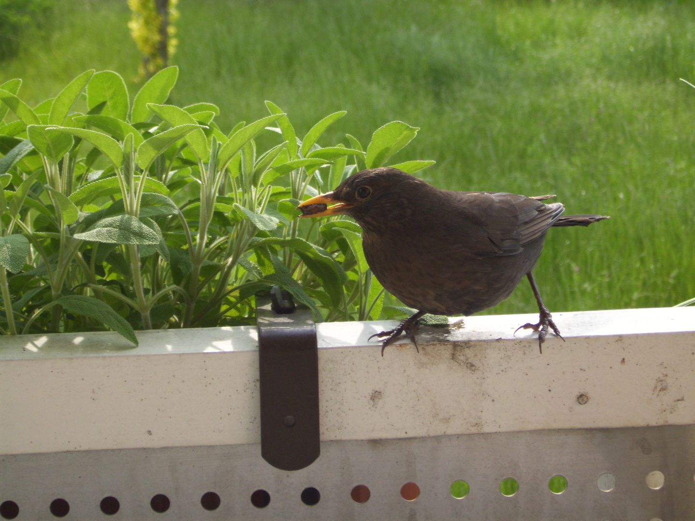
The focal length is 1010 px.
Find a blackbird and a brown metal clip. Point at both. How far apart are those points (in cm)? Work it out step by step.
Blackbird: pixel (446, 242), depth ≈ 60.8 cm
Brown metal clip: pixel (287, 382), depth ≈ 56.8 cm
Difference in the image plane ≈ 12.3 cm
Depth difference = 60.8 − 56.8 = 4.0 cm
Distance = √(difference in the image plane² + depth difference²) = √(12.3² + 4.0²) = 12.9 cm
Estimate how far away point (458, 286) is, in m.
0.61
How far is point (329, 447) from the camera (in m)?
0.60
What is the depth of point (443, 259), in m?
0.60
